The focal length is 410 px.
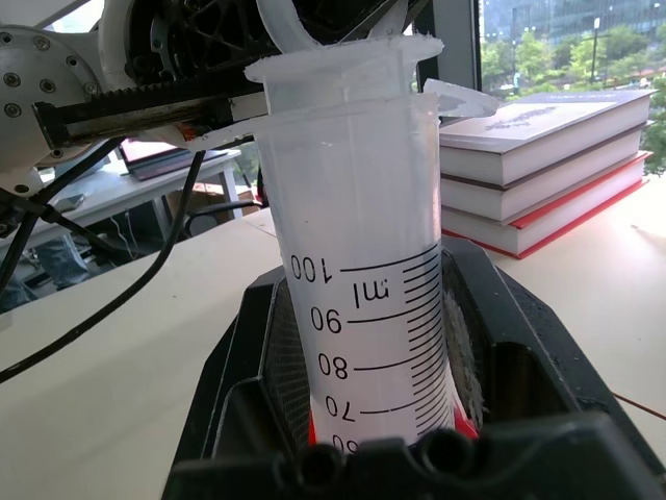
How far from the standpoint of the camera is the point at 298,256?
2.95 inches

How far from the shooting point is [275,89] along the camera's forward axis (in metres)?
0.07

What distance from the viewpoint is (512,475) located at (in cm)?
5.1

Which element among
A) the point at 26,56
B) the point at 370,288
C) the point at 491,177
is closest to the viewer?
the point at 370,288

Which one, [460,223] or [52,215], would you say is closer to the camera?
[52,215]

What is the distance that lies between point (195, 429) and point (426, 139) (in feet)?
0.20

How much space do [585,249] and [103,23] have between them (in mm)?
440

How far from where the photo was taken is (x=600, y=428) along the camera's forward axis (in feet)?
0.18

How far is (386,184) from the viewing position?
6.9 centimetres

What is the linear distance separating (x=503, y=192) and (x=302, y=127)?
1.135 feet

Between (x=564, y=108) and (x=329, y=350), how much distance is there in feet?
1.60

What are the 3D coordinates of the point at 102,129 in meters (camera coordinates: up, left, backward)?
(0.029, 0.054, -0.096)

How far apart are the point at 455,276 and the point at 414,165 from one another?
0.02 m

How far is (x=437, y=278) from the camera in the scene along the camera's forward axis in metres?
0.08

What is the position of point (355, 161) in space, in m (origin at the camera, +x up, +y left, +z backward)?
(0.015, -0.004, -0.068)

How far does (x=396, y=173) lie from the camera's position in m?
0.07

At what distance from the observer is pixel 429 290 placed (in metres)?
0.08

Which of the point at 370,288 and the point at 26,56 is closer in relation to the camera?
the point at 370,288

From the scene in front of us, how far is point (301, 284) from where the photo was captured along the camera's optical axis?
3.00 inches

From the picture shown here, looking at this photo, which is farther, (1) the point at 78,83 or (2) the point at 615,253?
(2) the point at 615,253

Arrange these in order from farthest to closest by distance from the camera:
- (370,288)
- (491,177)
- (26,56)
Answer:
(491,177)
(26,56)
(370,288)

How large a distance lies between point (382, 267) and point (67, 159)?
187 mm

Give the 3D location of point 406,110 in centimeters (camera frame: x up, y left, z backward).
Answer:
(2.3, -1.3, -6.8)
